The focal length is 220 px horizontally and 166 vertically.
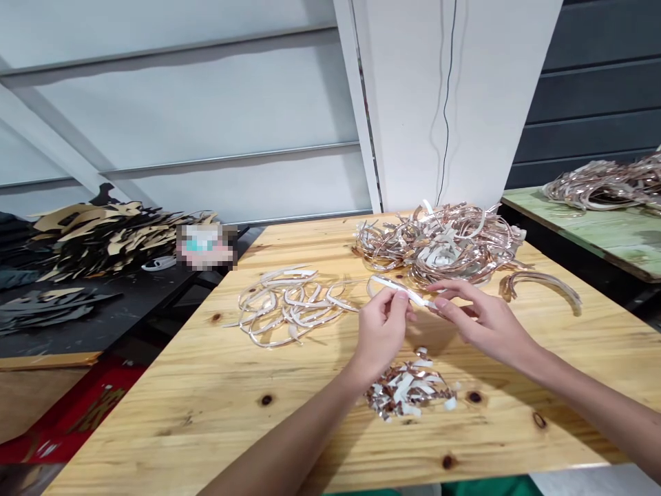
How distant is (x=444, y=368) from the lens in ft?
0.885

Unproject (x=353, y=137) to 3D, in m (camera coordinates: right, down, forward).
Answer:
(0.076, -0.446, 0.657)

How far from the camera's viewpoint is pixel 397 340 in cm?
23.9

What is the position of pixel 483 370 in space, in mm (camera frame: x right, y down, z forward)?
(202, 219, 252)

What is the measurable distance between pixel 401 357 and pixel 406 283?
18.9 cm

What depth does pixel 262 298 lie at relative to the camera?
1.637ft

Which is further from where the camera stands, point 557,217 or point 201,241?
point 201,241

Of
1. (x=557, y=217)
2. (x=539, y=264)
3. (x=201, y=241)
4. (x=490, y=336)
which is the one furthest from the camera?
(x=201, y=241)

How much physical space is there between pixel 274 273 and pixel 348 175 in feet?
1.702

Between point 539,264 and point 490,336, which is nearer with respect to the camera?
point 490,336

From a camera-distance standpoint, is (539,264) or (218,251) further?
(218,251)

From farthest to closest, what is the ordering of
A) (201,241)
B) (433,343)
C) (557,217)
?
(201,241), (557,217), (433,343)

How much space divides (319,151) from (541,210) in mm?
747

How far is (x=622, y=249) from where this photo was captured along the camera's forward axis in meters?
0.341

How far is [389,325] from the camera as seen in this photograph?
244 mm

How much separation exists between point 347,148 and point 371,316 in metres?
0.698

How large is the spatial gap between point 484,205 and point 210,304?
922mm

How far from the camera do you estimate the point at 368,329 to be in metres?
0.254

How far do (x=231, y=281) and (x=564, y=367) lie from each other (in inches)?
24.63

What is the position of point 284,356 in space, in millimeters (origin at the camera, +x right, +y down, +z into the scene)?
(-67, 228, 361)

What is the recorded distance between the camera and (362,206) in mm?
820

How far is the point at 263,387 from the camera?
32.6 centimetres

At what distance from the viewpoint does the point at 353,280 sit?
482 millimetres
